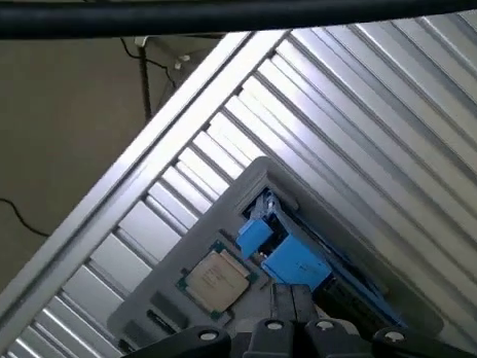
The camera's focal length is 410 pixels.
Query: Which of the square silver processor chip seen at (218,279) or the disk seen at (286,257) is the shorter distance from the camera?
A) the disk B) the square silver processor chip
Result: A
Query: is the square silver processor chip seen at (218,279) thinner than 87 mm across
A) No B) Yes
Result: B
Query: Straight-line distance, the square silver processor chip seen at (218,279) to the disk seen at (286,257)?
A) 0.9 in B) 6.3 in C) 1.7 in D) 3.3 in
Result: B
